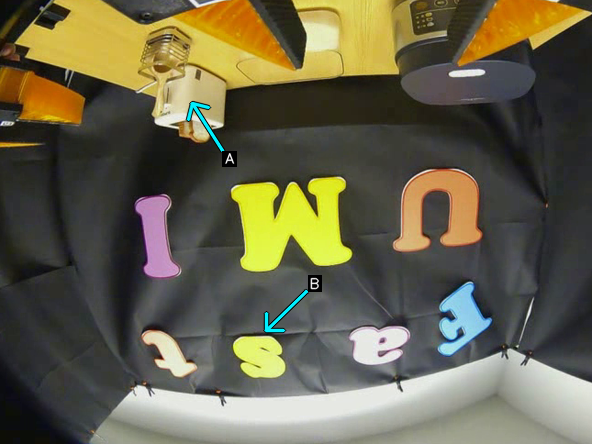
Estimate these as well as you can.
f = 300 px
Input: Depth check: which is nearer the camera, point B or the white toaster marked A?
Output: The white toaster marked A is nearer.
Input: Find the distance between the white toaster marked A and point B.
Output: About 76.1 centimeters apart.
